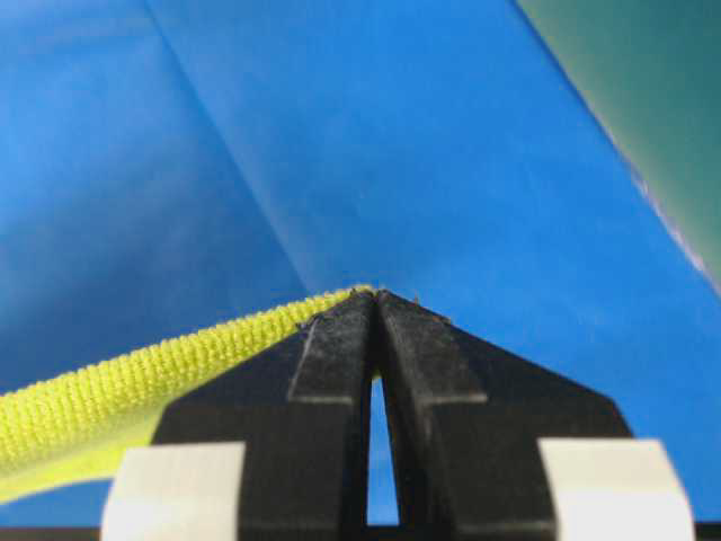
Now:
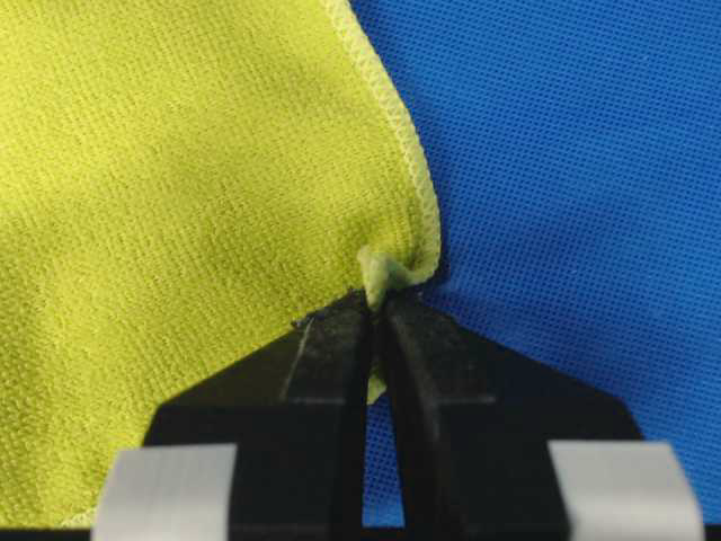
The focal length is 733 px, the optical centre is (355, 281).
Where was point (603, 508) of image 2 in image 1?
on the gripper
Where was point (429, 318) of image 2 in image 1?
on the gripper
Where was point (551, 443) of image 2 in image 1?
on the gripper
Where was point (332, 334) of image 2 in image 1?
on the gripper
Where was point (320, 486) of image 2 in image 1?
on the gripper
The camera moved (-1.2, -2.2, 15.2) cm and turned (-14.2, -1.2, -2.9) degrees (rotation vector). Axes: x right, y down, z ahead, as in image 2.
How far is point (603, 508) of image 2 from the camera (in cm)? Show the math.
Same point in image 1: it moves with the camera, so can't triangulate
Estimated depth ~ 7.7 cm
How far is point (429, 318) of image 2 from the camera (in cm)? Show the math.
Same point in image 1: it moves with the camera, so can't triangulate
Estimated depth ~ 13.1 cm
